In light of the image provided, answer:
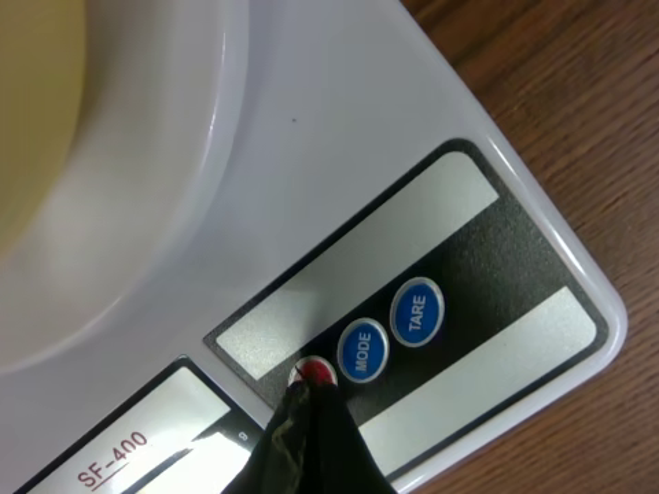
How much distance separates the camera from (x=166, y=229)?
8.1 cm

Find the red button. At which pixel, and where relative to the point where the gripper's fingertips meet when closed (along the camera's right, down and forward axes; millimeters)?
(317,371), offset (0, -6, 3)

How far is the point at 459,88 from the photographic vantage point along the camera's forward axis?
8.3 centimetres

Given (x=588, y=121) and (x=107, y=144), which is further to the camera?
(x=588, y=121)

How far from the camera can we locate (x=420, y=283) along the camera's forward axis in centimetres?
9.2

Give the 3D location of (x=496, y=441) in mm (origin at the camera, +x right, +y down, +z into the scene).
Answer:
(44, 52, 118)

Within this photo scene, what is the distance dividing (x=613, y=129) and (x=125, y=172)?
4.07 inches

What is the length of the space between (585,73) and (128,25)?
94 mm

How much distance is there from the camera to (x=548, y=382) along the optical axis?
0.098m

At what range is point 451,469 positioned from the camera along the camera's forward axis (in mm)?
121

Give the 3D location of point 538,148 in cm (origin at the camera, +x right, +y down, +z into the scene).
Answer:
(4.8, -2.3, 10.3)

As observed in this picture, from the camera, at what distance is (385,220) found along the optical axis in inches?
3.50

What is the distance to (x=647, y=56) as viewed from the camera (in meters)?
0.098

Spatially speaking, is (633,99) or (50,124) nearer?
(50,124)

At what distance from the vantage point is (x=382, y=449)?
0.341 ft

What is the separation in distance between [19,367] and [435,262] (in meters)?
0.087

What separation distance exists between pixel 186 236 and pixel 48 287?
0.028 m

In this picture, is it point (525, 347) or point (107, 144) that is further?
point (525, 347)
